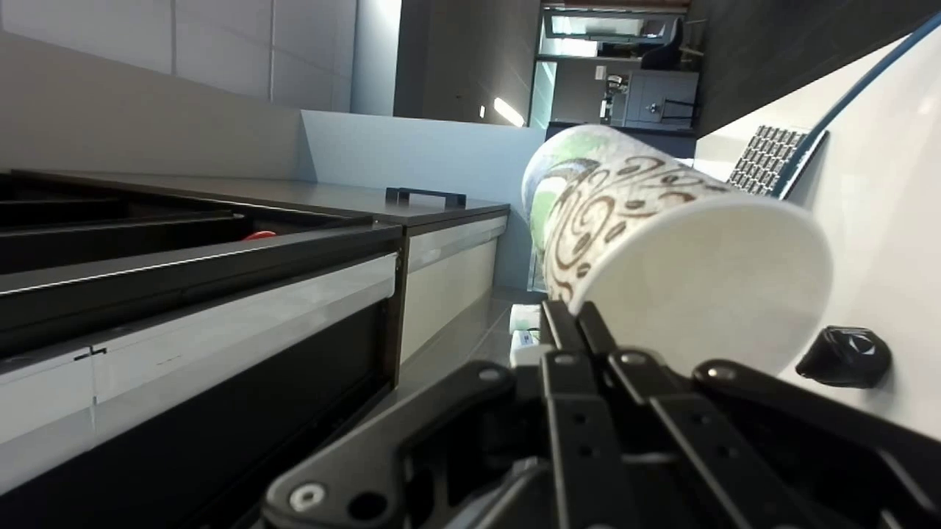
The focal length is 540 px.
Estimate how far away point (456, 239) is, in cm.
156.7
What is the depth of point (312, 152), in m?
2.469
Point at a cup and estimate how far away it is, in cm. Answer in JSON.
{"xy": [697, 261], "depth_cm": 18.7}
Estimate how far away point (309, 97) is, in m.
3.110
